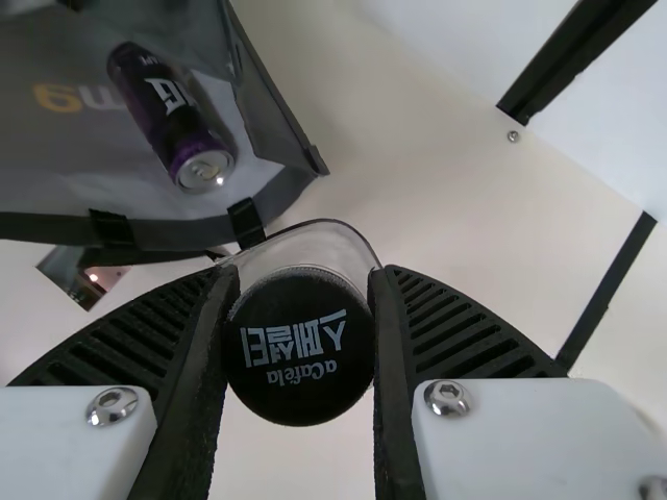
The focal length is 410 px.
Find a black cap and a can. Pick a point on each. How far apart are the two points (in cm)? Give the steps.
Black cap: at (297, 335), depth ~ 9.8 cm
Can: at (195, 156), depth ~ 33.3 cm
Difference in the image plane ~ 14.2 cm
Depth difference = 33.3 - 9.8 = 23.5 cm
Total distance = sqrt(difference in the image plane**2 + depth difference**2) = sqrt(14.2**2 + 23.5**2) = 27.5 cm
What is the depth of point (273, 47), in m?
0.454
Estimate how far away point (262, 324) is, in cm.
9.8
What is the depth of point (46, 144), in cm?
37.4
